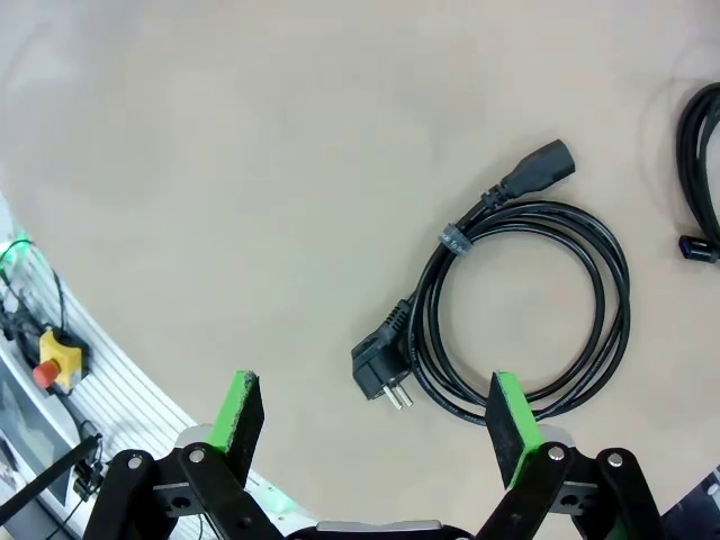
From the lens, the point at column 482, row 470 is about 11.7 inches away.
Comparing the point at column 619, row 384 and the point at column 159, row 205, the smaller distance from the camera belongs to the point at column 619, row 384.
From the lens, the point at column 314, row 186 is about 10.7 inches away.
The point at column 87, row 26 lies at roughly 11.2 inches from the camera.
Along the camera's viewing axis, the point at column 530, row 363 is 10.5 inches out.
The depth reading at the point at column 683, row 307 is 8.9 inches.
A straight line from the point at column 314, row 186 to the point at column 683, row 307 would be 11.0 inches long.
